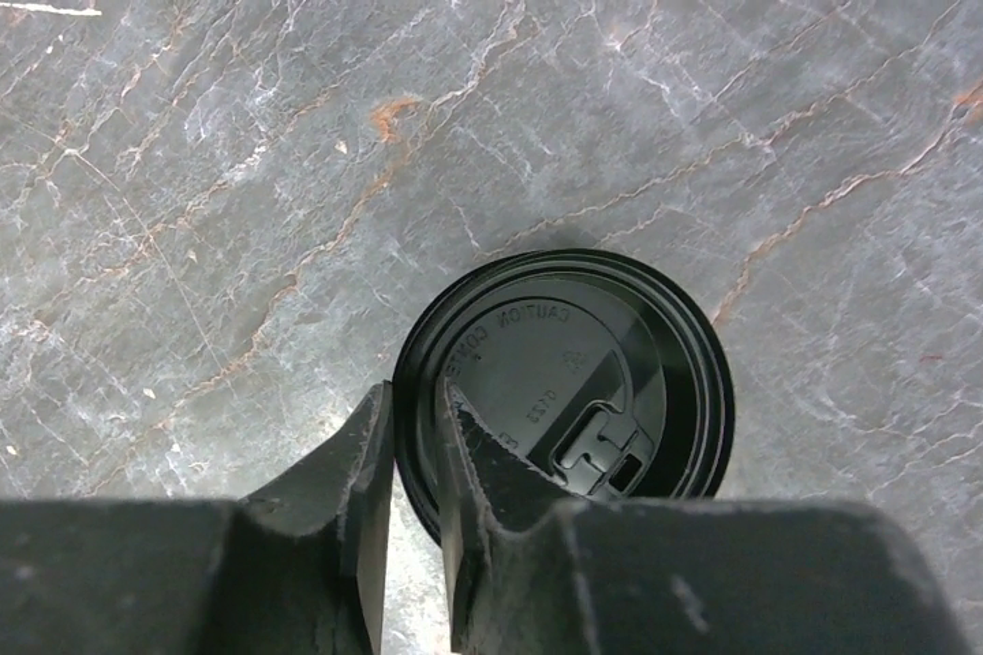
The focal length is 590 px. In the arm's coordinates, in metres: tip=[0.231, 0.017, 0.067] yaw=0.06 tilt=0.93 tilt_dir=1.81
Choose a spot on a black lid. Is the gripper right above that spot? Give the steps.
Black lid: pixel (574, 344)
Spot straight below the gripper: (430, 390)
Gap right in the picture ≈ 0.040 m
Gap up in the picture ≈ 0.014 m
Picture right, in the arm's axes = (cos(yaw), sin(yaw)) = (cos(0.06), sin(0.06)) = (0.998, 0.060)
Picture up, in the arm's axes = (-sin(yaw), cos(yaw)) = (-0.060, 0.998)
Move = gap right × picture right + gap up × picture up = 0.040 × (0.998, 0.060) + 0.014 × (-0.060, 0.998) = (0.039, 0.016) m
Target = tip + move = (0.231, 0.017) + (0.039, 0.016) = (0.270, 0.033) m
Length of the move = √(0.039² + 0.016²) = 0.042 m
Lined up (within 0.02 m)? 0.042 ≥ 0.02, so no
